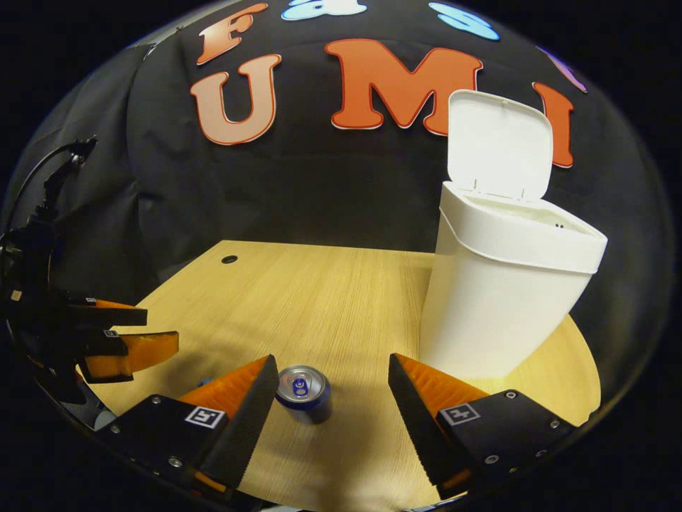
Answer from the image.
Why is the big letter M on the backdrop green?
It isn't green; the M is orange-red.
what is distance of the white bin seen at (501,299) to the camera
Measure in inches.
7.4 inches
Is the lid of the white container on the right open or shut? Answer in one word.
Open
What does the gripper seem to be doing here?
It seems to be reaching for a can, perhaps to drop it in the bin.
